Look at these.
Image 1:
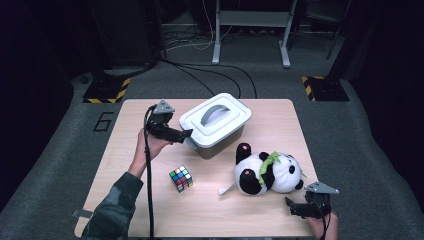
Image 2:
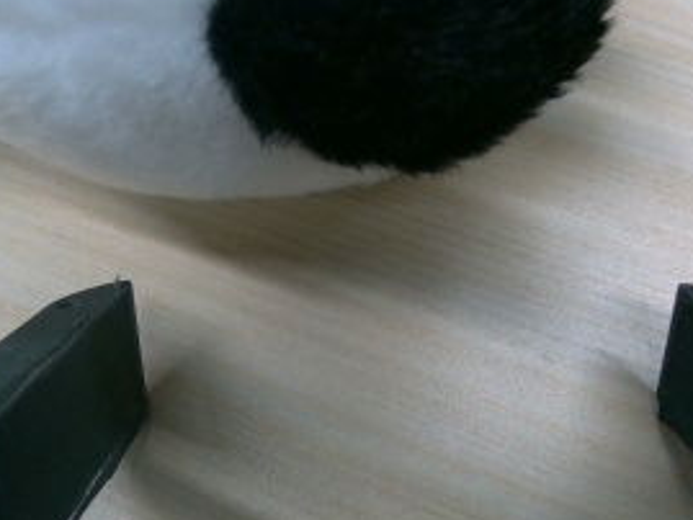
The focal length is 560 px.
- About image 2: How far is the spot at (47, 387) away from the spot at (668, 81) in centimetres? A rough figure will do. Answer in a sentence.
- It's about 16cm.
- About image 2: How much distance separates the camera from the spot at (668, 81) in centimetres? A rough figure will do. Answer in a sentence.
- It's 15cm away.
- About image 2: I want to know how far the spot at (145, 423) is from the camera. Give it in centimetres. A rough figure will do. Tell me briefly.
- 12cm or so.
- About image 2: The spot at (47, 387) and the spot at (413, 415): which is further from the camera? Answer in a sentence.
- It's the spot at (413, 415).
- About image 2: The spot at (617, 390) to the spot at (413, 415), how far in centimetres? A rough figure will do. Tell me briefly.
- Roughly 4cm.
